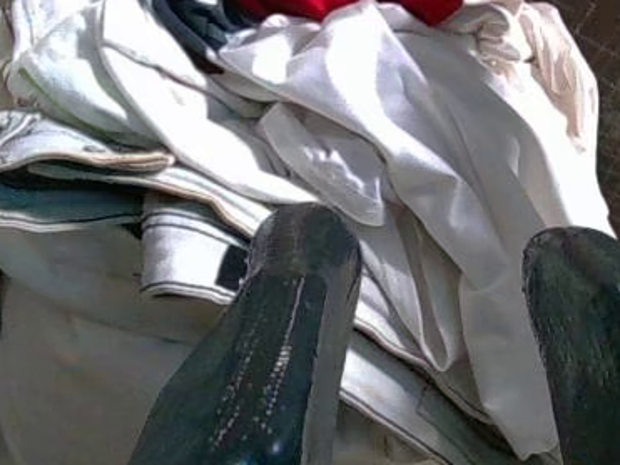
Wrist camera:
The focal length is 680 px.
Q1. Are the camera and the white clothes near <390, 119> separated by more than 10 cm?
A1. Yes

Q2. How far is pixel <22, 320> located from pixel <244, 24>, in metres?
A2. Straight line: 0.206 m.

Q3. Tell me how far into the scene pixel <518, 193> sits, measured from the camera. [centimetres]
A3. Close to 32.3 cm.

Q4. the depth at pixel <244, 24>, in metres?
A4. The camera is 0.371 m from pixel <244, 24>.

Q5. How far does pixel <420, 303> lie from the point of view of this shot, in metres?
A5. Approximately 0.322 m.

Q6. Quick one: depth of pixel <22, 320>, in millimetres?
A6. 396 mm, roughly.

